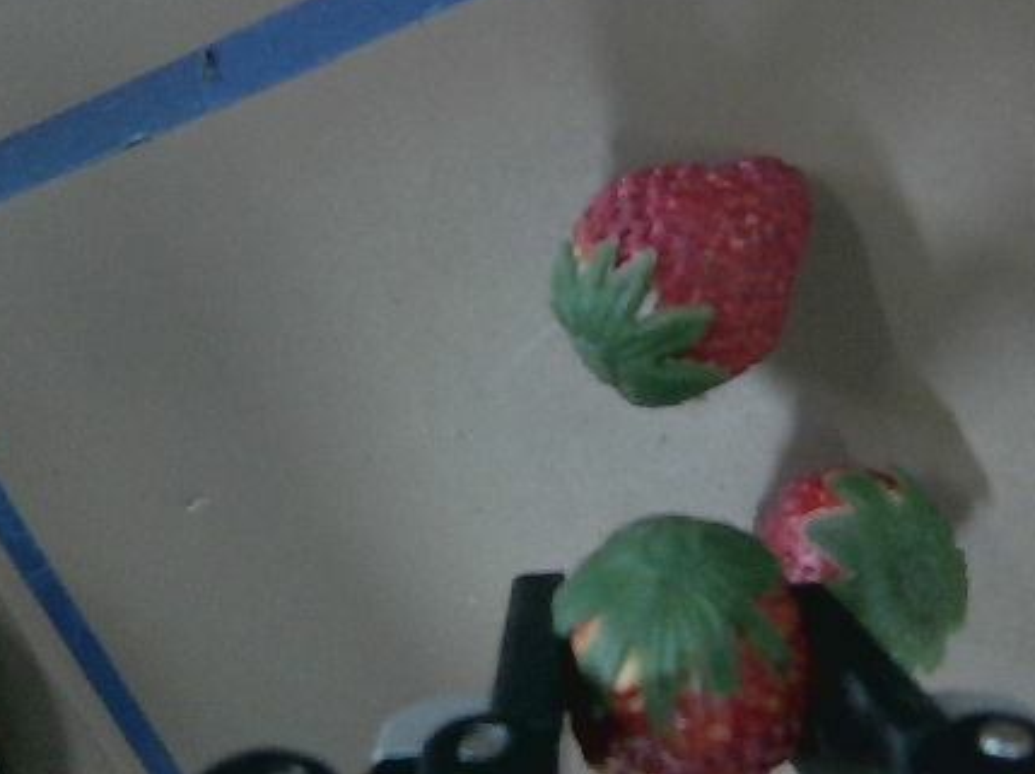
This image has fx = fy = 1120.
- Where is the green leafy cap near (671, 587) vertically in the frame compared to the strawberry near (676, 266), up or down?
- Down.
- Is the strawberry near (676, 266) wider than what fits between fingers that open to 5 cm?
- No.
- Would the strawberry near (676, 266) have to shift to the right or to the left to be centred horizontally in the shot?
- Left.
